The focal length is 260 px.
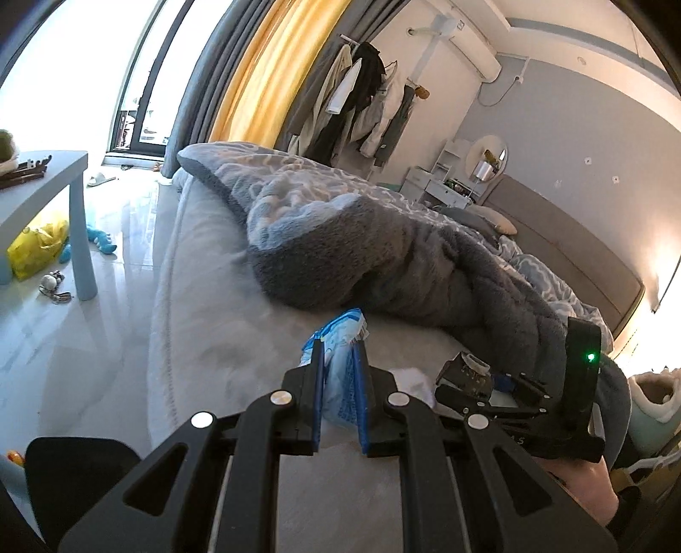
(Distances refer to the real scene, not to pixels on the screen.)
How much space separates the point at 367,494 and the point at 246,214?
0.41 metres

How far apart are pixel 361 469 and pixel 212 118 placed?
1.86 meters

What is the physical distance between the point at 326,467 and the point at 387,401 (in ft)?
0.43

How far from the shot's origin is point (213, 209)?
16.54 inches

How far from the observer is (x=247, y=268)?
32.9 cm

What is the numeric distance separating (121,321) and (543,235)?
2.31 meters

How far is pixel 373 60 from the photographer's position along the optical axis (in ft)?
4.16

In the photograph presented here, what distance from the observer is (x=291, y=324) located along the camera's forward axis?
281 millimetres

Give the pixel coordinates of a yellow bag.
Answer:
(38,247)

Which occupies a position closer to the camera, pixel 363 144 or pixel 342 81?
pixel 342 81

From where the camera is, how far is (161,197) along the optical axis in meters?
1.21

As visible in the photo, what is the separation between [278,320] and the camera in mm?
275

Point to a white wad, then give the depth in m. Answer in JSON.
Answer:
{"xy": [411, 381], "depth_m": 0.234}

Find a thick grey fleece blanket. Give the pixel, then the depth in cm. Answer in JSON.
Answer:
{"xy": [383, 251], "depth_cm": 29.8}

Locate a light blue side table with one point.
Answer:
(47, 192)

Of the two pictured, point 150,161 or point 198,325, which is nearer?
point 198,325

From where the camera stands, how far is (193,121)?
127.2 centimetres

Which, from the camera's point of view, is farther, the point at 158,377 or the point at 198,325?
the point at 198,325

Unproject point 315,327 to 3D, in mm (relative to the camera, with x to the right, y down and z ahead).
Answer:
(-27, 51, 298)

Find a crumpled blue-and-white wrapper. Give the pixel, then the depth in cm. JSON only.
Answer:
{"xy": [345, 326], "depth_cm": 12.9}

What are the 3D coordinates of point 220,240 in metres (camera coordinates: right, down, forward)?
(-0.175, -0.063, 0.358)

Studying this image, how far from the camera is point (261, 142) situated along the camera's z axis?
5.208 feet
